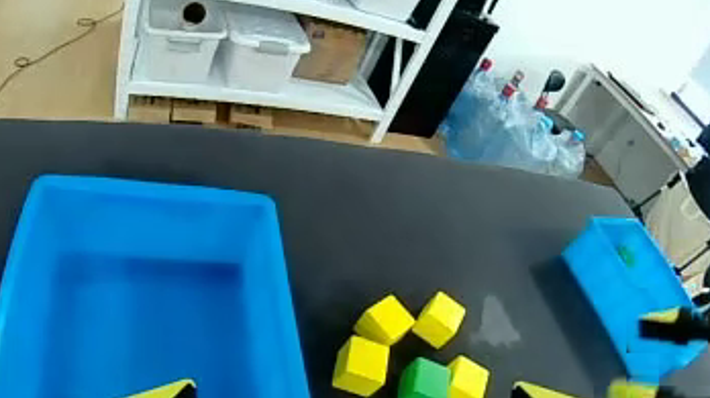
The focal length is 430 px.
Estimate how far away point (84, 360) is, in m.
0.232
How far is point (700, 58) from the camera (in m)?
2.397
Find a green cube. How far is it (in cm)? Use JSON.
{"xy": [425, 380], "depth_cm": 29.7}
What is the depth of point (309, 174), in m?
0.443
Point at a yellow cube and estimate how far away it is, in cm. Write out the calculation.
Position in the image: (362, 360)
Edge pixels: (336, 358), (387, 375)
Span in pixels = √((387 − 336)² + (375 − 358)²) = 54 px
Real span ≈ 3.7 cm
Depth = focal length × real span ÷ span in pixels = 430 × 3.7 ÷ 54 = 29.5 cm
